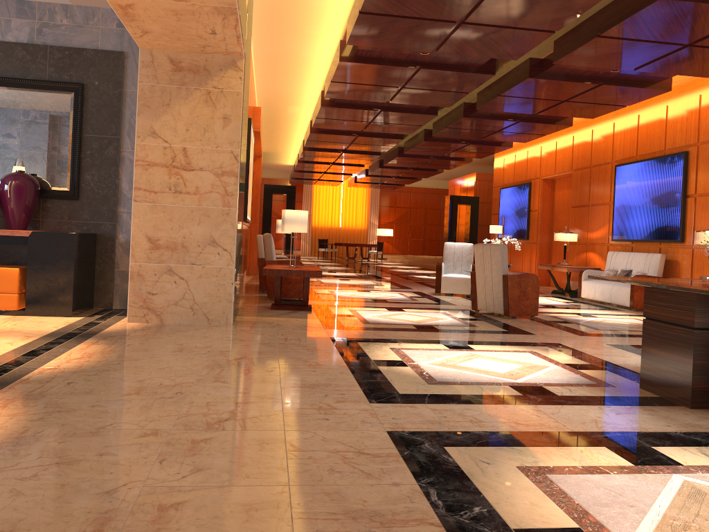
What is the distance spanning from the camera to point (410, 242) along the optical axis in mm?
31368

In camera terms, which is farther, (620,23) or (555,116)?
(555,116)

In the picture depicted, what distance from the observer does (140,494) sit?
2.18 meters

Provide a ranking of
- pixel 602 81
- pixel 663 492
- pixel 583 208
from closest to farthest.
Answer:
pixel 663 492
pixel 602 81
pixel 583 208

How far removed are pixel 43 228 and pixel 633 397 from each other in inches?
246

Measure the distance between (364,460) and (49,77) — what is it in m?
6.26

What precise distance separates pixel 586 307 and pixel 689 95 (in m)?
3.76

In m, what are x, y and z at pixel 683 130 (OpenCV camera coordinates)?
(5.30, -1.79, 9.89)

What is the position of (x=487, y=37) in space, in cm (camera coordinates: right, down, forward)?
(150, -230, 690)

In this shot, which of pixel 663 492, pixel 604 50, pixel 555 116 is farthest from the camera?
pixel 555 116

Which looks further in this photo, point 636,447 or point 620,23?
point 620,23

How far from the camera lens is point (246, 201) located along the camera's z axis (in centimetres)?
868

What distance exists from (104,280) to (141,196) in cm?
152

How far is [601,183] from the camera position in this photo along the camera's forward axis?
40.2ft

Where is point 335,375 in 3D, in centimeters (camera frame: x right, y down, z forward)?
(-13, 92, 422)

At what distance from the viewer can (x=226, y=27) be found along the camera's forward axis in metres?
5.36

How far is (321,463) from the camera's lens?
256cm

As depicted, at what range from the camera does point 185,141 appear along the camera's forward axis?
6.17 m

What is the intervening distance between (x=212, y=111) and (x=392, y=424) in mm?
4147

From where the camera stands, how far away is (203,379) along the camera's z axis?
392cm

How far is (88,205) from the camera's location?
705cm

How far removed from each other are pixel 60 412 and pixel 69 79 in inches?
200
